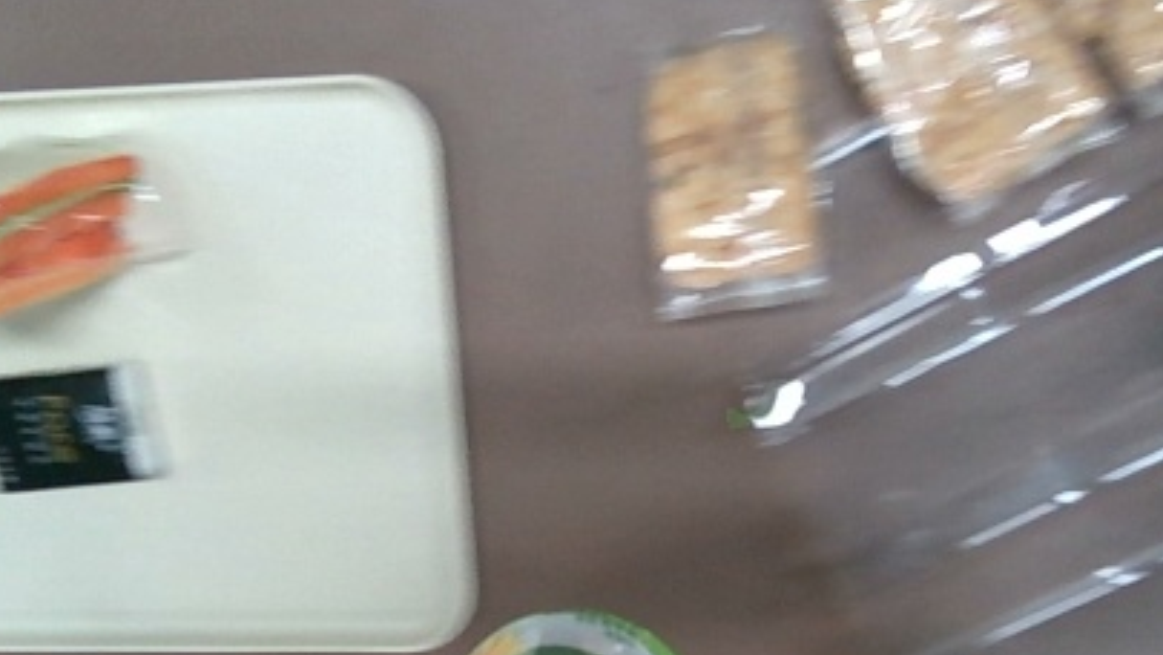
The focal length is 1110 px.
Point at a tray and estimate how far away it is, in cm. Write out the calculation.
Location: (288, 346)
Edge pixels: (64, 92), (86, 649)
Apparent size = √((86 - 64)² + (649 - 92)²) = 557 px
Real size ≈ 27.1 cm
Depth = focal length × real size / apparent size = 1110 × 27.1 / 557 = 54.0 cm
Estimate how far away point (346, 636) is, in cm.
55.1
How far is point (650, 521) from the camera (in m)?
0.524
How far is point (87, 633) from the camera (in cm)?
56.4
